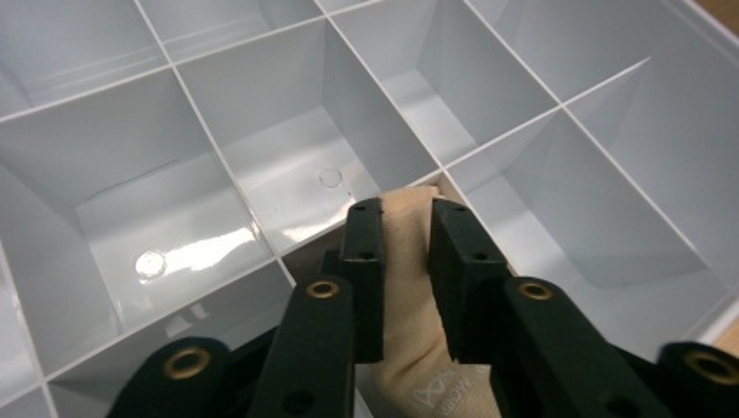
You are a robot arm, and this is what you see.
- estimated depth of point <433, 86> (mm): 212
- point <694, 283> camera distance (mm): 126
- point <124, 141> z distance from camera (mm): 145
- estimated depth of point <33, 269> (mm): 108
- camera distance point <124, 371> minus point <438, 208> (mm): 20
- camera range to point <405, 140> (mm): 140
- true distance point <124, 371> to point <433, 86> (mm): 189
